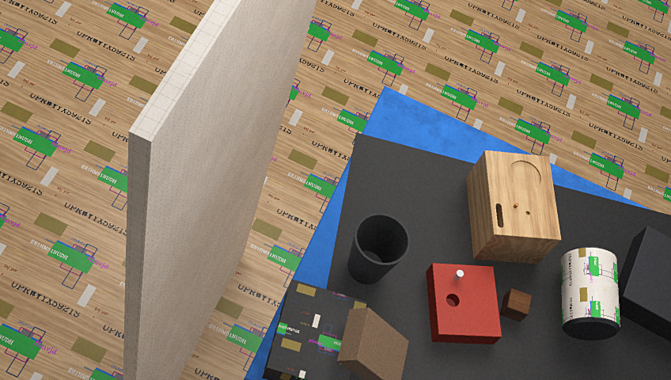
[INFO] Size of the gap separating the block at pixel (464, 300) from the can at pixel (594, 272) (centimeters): 8.8
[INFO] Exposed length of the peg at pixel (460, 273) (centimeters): 1.5
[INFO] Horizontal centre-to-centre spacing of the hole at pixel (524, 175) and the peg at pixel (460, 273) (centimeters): 16.6
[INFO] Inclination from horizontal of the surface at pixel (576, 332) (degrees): 90
